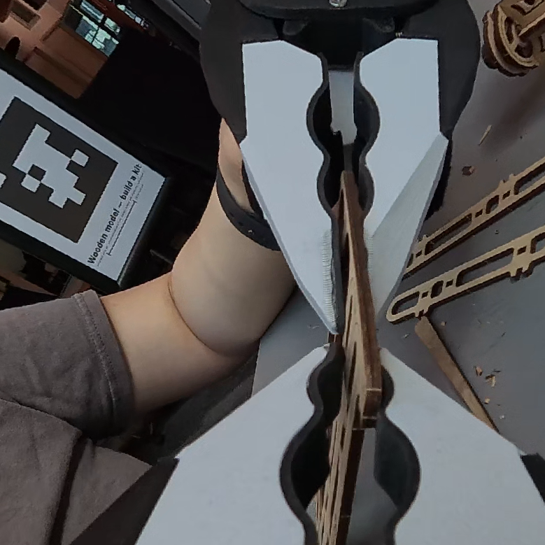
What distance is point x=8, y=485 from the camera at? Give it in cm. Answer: Roughly 36.8 cm from the viewpoint.
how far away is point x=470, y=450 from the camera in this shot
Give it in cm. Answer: 8.8 cm, roughly.
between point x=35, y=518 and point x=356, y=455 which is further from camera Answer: The farther one is point x=35, y=518.
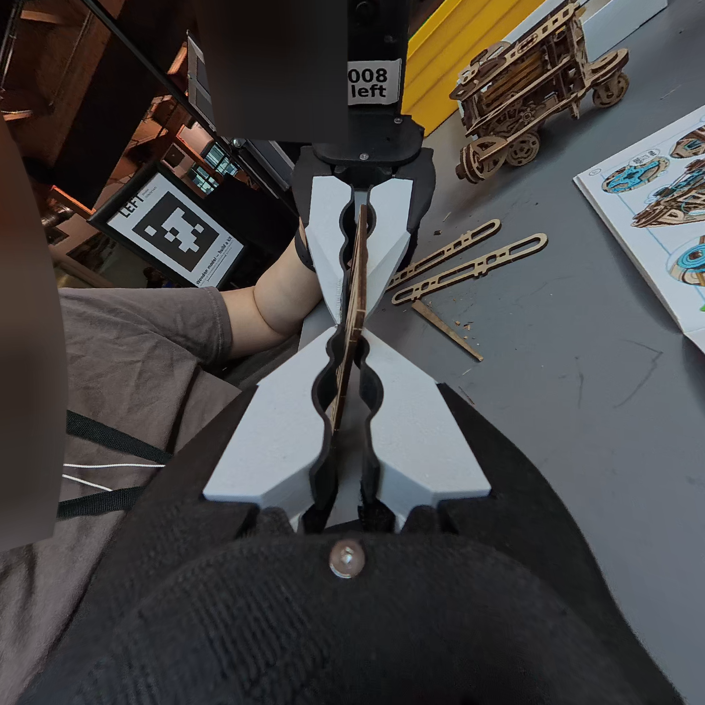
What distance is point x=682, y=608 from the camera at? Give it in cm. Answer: Roughly 8.9 cm from the viewpoint.
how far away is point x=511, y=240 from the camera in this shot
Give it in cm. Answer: 22.6 cm, roughly.
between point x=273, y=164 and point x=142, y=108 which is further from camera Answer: The farther one is point x=142, y=108.
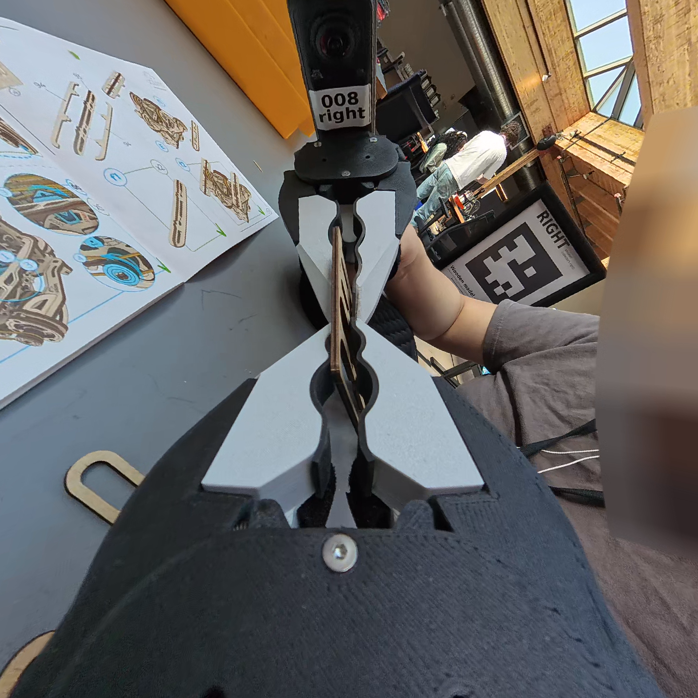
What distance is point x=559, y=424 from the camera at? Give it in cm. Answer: Roughly 32.7 cm from the viewpoint.
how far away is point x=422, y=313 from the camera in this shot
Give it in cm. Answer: 39.1 cm, roughly.
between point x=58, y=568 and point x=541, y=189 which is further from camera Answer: The farther one is point x=541, y=189.
